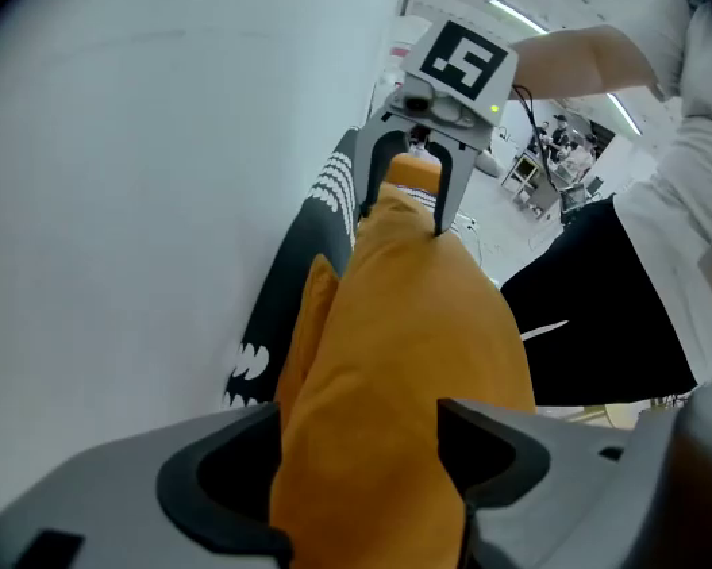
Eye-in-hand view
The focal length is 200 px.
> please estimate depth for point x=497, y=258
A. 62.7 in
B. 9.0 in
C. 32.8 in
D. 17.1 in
A
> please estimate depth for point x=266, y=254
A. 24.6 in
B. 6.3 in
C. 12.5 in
C
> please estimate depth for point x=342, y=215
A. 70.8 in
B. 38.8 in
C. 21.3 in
C
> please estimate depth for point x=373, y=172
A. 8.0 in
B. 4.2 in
A
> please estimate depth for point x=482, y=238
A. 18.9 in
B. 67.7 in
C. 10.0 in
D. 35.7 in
B
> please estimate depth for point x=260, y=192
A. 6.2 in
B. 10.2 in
B
